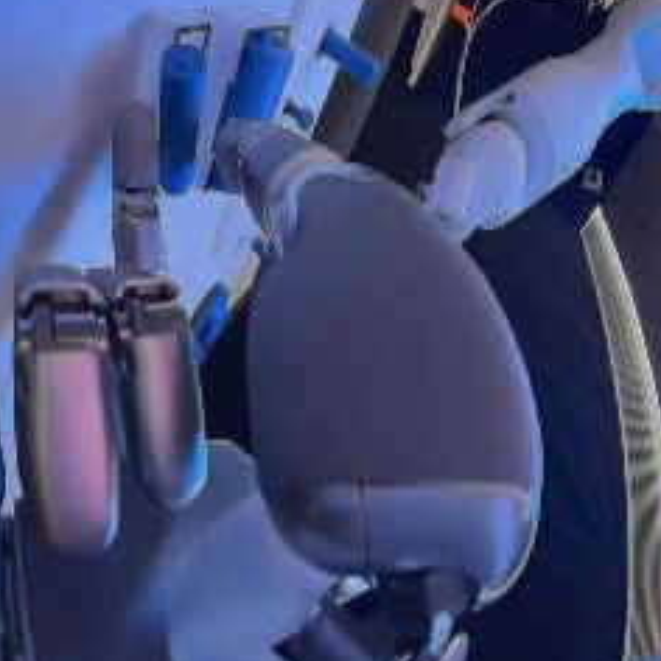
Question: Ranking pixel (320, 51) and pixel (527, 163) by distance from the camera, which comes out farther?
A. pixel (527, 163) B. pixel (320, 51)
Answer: A. pixel (527, 163)

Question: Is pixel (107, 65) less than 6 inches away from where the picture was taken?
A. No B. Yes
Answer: B. Yes

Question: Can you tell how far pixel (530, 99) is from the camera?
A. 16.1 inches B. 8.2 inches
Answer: A. 16.1 inches

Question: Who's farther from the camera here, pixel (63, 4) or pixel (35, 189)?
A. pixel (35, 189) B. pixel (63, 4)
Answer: A. pixel (35, 189)

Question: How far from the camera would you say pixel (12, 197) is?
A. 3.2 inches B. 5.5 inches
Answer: A. 3.2 inches

